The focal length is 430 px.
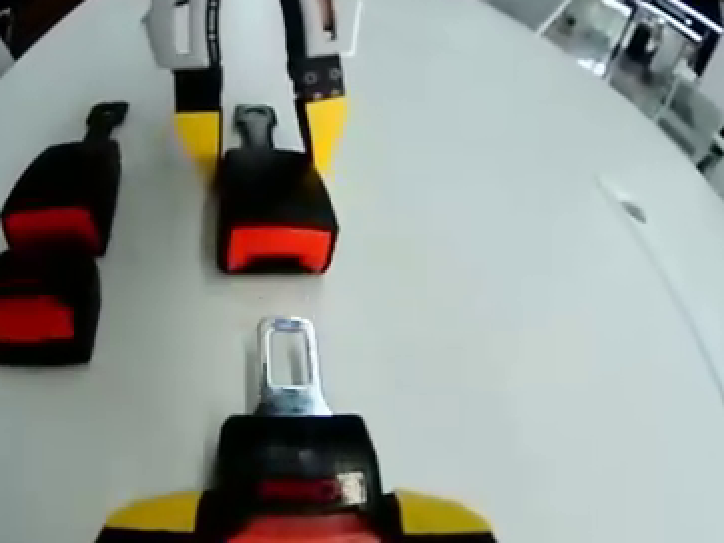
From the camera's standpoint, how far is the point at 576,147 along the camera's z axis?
1.427ft

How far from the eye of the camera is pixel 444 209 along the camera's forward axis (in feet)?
0.853

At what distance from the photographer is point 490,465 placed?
0.508ft

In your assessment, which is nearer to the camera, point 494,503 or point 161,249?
point 494,503

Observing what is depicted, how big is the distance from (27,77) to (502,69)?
2.004 ft

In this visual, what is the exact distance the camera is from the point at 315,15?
16.8 centimetres

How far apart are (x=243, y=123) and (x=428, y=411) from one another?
0.682 feet

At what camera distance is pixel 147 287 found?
16.4 cm

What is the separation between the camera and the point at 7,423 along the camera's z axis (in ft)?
0.349

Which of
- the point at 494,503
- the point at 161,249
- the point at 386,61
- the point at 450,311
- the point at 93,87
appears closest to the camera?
the point at 494,503

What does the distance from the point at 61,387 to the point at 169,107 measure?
0.219 m

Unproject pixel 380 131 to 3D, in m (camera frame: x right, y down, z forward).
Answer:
(0.016, -0.105, 0.307)

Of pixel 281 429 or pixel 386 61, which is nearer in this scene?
pixel 281 429

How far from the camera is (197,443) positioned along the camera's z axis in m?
0.129

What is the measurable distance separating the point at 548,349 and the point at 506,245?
2.92 inches

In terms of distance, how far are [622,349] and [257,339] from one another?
218 mm

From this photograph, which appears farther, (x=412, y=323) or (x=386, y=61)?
(x=386, y=61)

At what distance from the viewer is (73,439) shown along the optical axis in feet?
0.373

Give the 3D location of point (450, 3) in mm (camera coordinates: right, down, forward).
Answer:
(271, -726, 973)

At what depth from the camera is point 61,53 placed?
1.032 ft

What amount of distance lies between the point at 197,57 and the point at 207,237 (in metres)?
0.087

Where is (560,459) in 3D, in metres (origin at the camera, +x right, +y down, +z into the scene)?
(0.094, 0.082, 0.165)

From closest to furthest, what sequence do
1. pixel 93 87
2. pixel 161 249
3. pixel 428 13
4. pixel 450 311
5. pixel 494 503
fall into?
pixel 494 503
pixel 161 249
pixel 450 311
pixel 93 87
pixel 428 13
